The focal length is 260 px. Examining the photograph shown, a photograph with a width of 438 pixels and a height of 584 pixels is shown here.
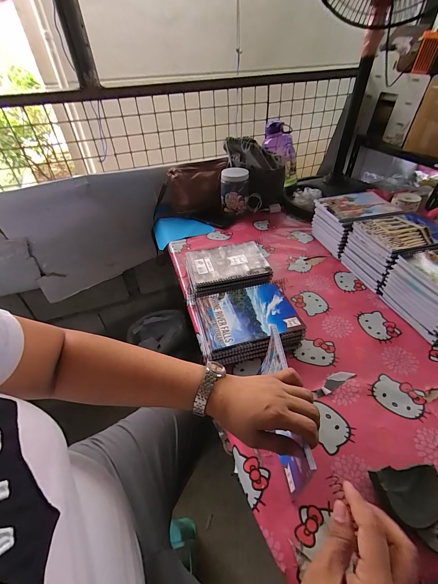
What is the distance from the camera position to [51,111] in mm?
804

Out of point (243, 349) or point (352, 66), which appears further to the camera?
point (352, 66)

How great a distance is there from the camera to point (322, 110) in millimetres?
1117

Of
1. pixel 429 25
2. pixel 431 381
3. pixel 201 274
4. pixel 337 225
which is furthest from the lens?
pixel 429 25

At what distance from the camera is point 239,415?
300mm

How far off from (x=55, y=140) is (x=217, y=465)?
1310 mm

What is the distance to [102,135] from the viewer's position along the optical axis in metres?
0.881

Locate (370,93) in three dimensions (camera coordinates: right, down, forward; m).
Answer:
(0.629, -0.821, 1.092)

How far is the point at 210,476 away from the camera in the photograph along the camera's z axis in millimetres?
1028

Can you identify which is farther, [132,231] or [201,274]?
[132,231]

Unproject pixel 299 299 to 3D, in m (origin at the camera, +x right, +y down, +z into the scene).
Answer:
(0.203, 0.018, 0.664)

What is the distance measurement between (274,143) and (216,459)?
1308 millimetres

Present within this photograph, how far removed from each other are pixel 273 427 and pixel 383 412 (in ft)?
0.927

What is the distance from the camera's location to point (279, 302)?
0.583m

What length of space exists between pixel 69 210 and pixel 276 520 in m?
1.043

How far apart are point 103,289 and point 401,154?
1.276 meters

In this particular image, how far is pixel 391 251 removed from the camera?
1.998ft

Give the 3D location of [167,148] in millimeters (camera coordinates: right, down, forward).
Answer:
(-191, -537, 984)

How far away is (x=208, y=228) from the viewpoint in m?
0.950

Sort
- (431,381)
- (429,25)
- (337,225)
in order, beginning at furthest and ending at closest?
(429,25), (337,225), (431,381)

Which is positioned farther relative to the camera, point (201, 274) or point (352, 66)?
point (352, 66)

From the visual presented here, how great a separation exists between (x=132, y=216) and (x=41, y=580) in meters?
0.991

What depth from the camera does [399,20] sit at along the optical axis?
2.068 ft
